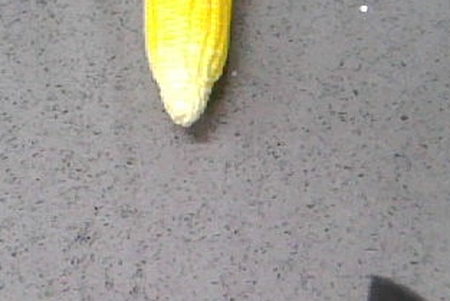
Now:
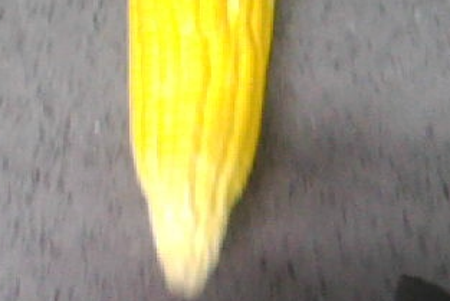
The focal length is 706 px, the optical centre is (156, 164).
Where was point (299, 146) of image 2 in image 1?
[257, 74]
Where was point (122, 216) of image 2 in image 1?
[142, 114]
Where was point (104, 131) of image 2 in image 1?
[128, 72]
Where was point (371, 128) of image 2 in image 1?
[304, 64]
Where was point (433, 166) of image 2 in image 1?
[346, 81]
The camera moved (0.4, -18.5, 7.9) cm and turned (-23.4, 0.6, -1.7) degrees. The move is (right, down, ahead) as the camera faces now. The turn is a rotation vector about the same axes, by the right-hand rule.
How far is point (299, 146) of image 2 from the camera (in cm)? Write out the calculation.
Same point in image 1: (257, 74)
Lens distortion: small
Corrected for the turn = (257, 74) rotated by (23.4, -0.6, 1.7) degrees = (272, -250)
Disparity in y = -250 - 146 = -396 px
Pixels from centre = -250 - 164 = -414 px
Depth = (focal length × move down - pixels from centre × move ahead) / disparity = (706 × (-18.5) - (-414) × 7.9) / (-396) = (-13061 - (-3270.6)) / (-396) = -9790.4 / (-396) = 24.7 cm
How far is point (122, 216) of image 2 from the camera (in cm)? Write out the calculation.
Same point in image 1: (142, 114)
Lens distortion: small
Corrected for the turn = (142, 114) rotated by (23.4, -0.6, 1.7) degrees = (139, -203)
Disparity in y = -203 - 216 = -419 px
Pixels from centre = -203 - 164 = -367 px
Depth = (focal length × move down - pixels from centre × move ahead) / disparity = (706 × (-18.5) - (-367) × 7.9) / (-419) = (-13061 - (-2899.3)) / (-419) = -10161.7 / (-419) = 24.3 cm
